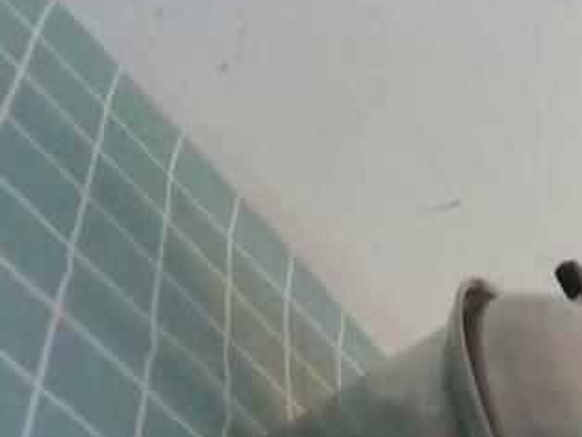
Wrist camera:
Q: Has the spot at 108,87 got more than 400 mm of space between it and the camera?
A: yep
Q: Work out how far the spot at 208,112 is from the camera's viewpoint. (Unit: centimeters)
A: Its depth is about 65.2 cm.
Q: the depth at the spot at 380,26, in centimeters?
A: I'd say 62.0 cm.
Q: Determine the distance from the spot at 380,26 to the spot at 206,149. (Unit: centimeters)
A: Best guess: 12.8 cm.
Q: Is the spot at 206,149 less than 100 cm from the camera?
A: yep
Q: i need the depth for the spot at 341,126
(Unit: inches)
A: Roughly 25.8 in from the viewpoint.
